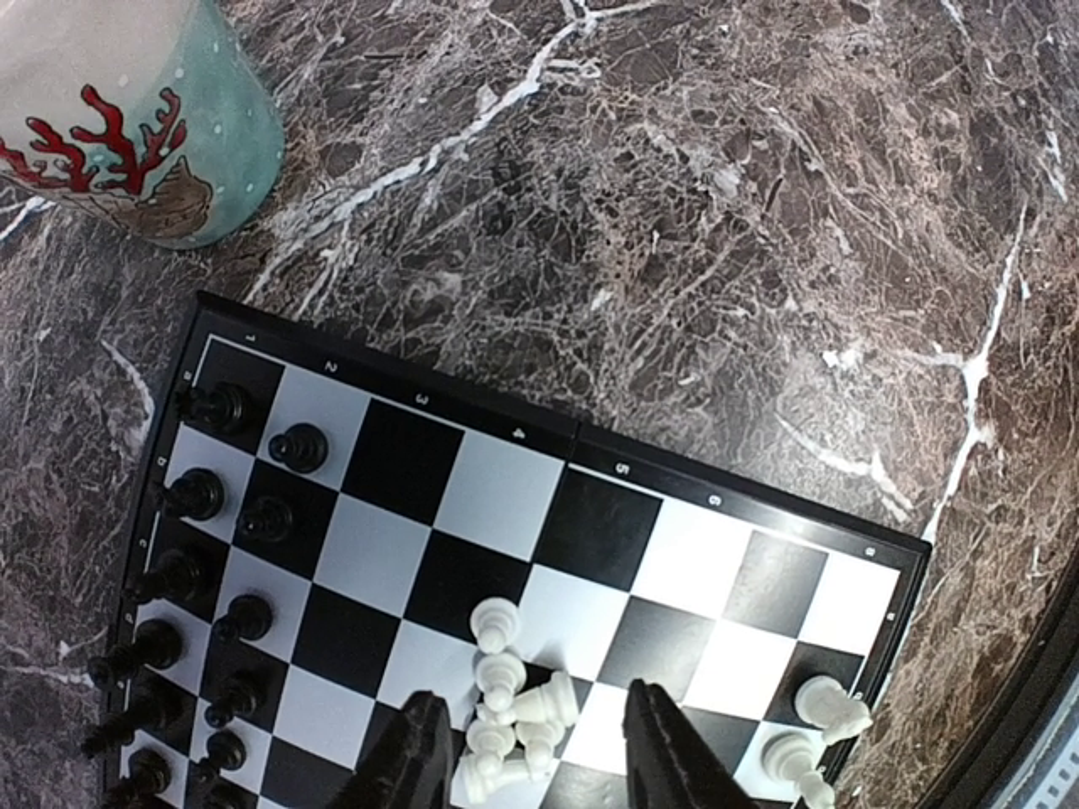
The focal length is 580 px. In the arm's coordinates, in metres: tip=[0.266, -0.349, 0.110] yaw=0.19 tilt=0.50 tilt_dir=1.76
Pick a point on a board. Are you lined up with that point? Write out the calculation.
Board: pixel (653, 565)
Spot straight below the gripper: (536, 602)
Error right in the picture ≈ 0.037 m
Error up in the picture ≈ 0.010 m
Picture right, in the arm's axes = (cos(yaw), sin(yaw)) = (cos(0.19), sin(0.19)) = (0.982, 0.189)
Picture up, in the arm's axes = (-sin(yaw), cos(yaw)) = (-0.189, 0.982)
Move = error right * picture right + error up * picture up = 0.037 * (0.982, 0.189) + 0.010 * (-0.189, 0.982) = (0.034, 0.017) m
Goal = tip + move = (0.266, -0.349) + (0.034, 0.017) = (0.300, -0.332) m
Distance to move = sqrt(0.034^2 + 0.017^2) = 0.038 m
Lined up (within 0.02 m)? 0.038 >= 0.02, so no
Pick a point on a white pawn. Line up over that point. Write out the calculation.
White pawn: pixel (821, 703)
Spot straight below the gripper: (536, 602)
Error right in the picture ≈ 0.095 m
Error up in the picture ≈ -0.041 m
Picture right, in the arm's axes = (cos(yaw), sin(yaw)) = (cos(0.19), sin(0.19)) = (0.982, 0.189)
Picture up, in the arm's axes = (-sin(yaw), cos(yaw)) = (-0.189, 0.982)
Move = error right * picture right + error up * picture up = 0.095 * (0.982, 0.189) + (-0.041) * (-0.189, 0.982) = (0.101, -0.022) m
Goal = tip + move = (0.266, -0.349) + (0.101, -0.022) = (0.367, -0.371) m
Distance to move = sqrt(0.101^2 + (-0.022)^2) = 0.103 m
Lined up before the move (within 0.02 m)? 0.103 >= 0.02, so no
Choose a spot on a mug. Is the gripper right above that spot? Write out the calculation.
Mug: pixel (140, 122)
Spot straight below the gripper: (536, 602)
Error right in the picture ≈ -0.101 m
Error up in the picture ≈ 0.131 m
Picture right, in the arm's axes = (cos(yaw), sin(yaw)) = (cos(0.19), sin(0.19)) = (0.982, 0.189)
Picture up, in the arm's axes = (-sin(yaw), cos(yaw)) = (-0.189, 0.982)
Move = error right * picture right + error up * picture up = -0.101 * (0.982, 0.189) + 0.131 * (-0.189, 0.982) = (-0.124, 0.110) m
Goal = tip + move = (0.266, -0.349) + (-0.124, 0.110) = (0.142, -0.239) m
Distance to move = sqrt((-0.124)^2 + 0.110^2) = 0.166 m
Lined up (within 0.02 m)? 0.166 >= 0.02, so no
